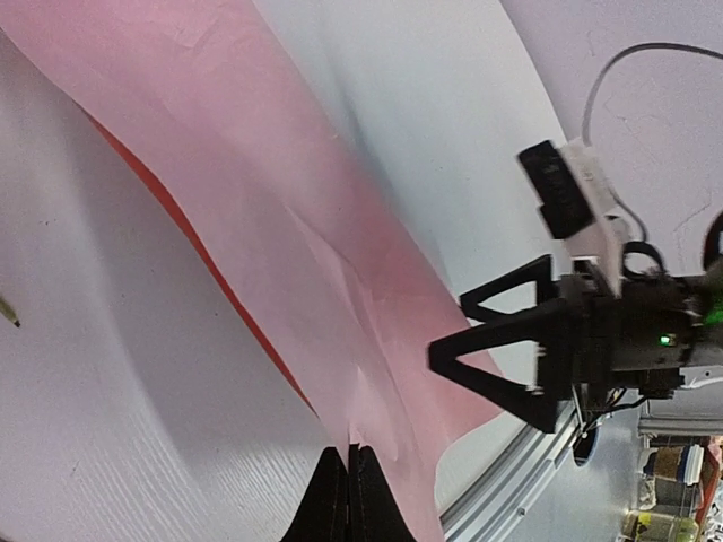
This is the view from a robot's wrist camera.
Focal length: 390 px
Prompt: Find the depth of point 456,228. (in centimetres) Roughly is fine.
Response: It's about 37 cm away.

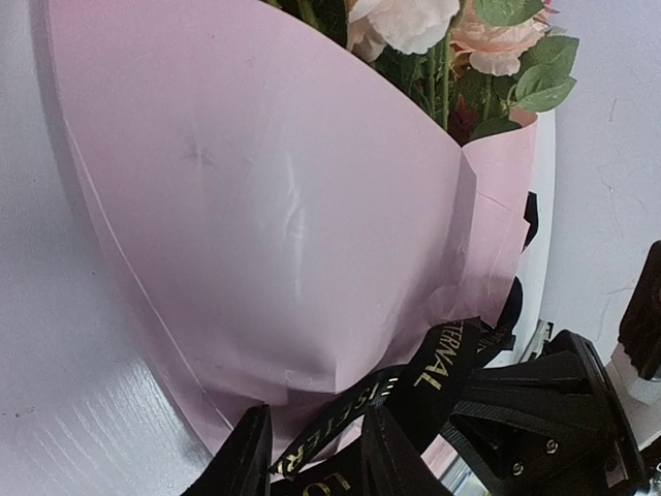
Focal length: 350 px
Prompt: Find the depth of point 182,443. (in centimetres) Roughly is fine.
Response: It's about 11 cm away.

